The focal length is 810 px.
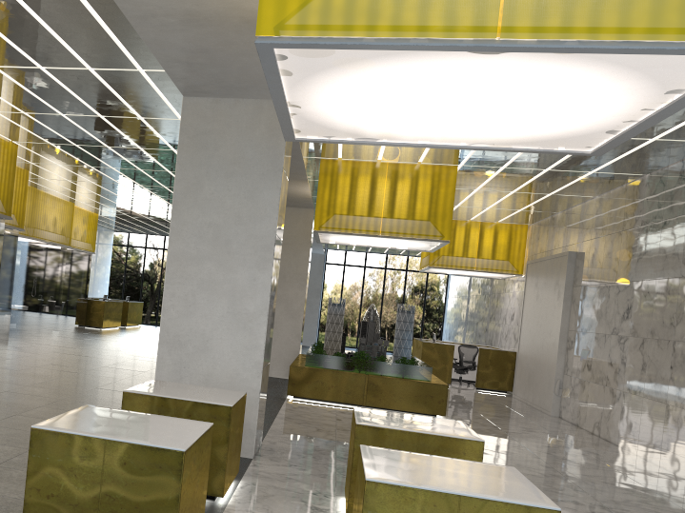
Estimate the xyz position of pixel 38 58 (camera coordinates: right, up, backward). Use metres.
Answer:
(-4.75, 3.23, -12.49)

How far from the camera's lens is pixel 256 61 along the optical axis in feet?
34.5

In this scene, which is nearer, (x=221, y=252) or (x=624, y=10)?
(x=624, y=10)

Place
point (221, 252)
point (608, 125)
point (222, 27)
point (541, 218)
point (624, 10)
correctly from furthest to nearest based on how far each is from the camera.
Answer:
point (541, 218) > point (221, 252) > point (222, 27) > point (608, 125) > point (624, 10)

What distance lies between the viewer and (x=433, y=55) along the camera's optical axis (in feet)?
19.8

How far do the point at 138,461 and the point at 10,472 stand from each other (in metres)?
3.73

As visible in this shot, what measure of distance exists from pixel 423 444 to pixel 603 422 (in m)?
13.0

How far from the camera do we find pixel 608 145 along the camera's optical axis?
8.62 meters

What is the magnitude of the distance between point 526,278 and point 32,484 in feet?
82.8

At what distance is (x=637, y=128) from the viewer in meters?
7.88

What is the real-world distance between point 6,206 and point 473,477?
55.0ft

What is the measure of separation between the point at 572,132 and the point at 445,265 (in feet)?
75.2

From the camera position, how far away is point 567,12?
576 cm

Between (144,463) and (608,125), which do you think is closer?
(144,463)

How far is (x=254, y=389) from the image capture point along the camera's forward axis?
12.2 metres

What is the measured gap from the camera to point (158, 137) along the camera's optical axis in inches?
735

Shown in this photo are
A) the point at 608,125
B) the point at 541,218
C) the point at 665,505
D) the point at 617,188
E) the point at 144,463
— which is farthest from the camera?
the point at 541,218

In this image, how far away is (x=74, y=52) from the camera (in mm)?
12322

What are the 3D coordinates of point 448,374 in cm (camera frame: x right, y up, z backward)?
(352, -418, -3067)

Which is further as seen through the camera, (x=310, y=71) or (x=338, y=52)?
(x=310, y=71)

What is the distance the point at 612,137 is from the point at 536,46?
2.90 meters

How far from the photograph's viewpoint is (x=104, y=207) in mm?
36395

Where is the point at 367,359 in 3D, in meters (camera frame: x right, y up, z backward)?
(0.56, -2.56, -21.09)
